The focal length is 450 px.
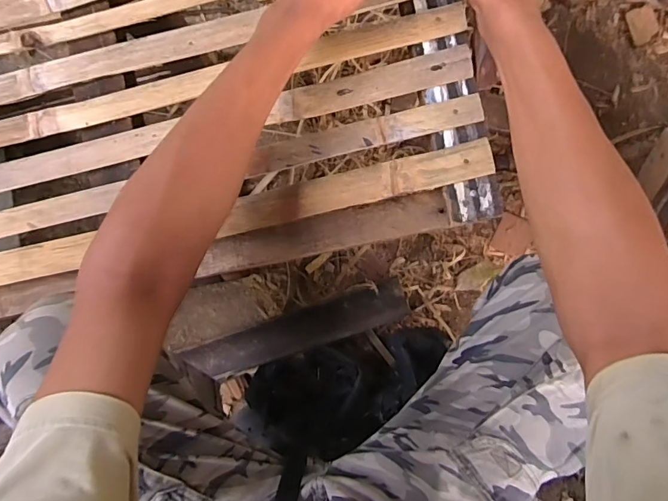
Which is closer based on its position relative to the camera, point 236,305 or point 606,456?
point 606,456

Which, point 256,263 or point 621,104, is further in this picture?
point 621,104

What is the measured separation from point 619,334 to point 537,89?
0.603ft

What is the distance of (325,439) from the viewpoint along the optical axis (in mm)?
699

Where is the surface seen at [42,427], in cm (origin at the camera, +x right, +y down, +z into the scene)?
(-16.1, 9.8, 24.1)

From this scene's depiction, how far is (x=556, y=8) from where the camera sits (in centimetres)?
75.3

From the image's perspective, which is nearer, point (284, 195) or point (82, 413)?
point (82, 413)

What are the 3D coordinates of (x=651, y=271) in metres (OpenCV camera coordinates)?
(0.207, 0.014, 0.296)

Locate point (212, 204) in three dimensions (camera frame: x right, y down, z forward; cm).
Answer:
(-9.2, -3.5, 33.2)

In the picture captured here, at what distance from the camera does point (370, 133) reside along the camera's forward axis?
1.382ft

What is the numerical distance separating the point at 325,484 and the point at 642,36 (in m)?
0.844

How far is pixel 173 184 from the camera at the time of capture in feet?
1.009

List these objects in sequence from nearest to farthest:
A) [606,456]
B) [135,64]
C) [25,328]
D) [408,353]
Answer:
[606,456], [25,328], [135,64], [408,353]

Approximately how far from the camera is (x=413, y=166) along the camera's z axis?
16.41 inches

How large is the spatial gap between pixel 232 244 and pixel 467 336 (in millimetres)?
301

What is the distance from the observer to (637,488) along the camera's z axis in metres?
0.252

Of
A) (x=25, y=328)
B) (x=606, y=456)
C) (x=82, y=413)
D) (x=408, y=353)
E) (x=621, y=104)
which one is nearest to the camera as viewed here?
(x=82, y=413)

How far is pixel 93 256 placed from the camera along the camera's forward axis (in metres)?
0.297

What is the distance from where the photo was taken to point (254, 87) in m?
0.339

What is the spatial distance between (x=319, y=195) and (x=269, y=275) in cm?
39.6

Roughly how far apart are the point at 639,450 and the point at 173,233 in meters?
0.316

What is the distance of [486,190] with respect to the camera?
16.43 inches

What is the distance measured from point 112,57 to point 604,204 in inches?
18.05
